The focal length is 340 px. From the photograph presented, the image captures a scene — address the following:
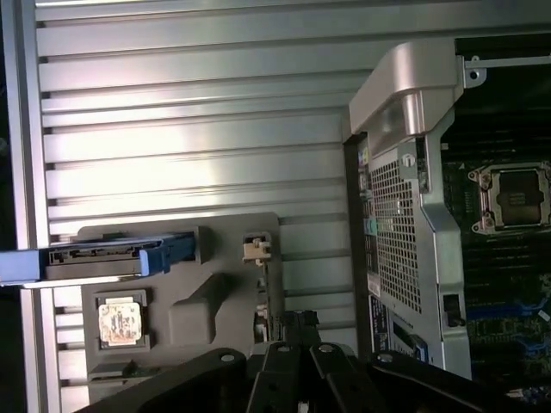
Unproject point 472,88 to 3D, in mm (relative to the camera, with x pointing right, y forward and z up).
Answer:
(125, 212, 78)

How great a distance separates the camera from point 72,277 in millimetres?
217

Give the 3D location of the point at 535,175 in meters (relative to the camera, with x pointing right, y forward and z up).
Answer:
(0.277, 0.357, 0.038)

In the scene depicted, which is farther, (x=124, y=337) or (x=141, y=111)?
(x=141, y=111)

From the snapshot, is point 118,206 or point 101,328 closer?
point 101,328

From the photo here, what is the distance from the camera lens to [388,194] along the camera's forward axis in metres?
0.28

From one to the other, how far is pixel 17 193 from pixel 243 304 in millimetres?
278

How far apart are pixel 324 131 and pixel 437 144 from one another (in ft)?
0.55

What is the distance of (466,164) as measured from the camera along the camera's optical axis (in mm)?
358

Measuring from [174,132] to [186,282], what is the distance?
166 millimetres

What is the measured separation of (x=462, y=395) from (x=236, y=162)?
0.32 meters

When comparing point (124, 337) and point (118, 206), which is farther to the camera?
point (118, 206)

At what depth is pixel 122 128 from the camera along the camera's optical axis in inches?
14.72

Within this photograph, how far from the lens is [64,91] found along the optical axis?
0.38 m

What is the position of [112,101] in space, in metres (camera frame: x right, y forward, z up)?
(-0.181, 0.374, 0.121)

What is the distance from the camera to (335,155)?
0.38 m

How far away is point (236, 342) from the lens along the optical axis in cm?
36.2

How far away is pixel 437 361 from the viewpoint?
0.21 meters

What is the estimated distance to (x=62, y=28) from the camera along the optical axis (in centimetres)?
37.5

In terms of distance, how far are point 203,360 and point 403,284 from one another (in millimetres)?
203

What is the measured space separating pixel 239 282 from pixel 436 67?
266 millimetres
